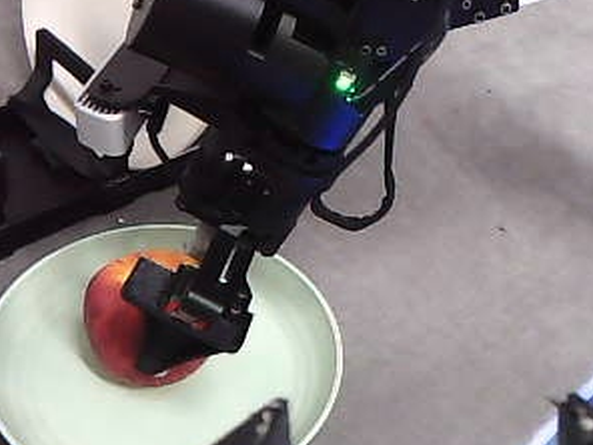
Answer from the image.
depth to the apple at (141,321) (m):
0.503
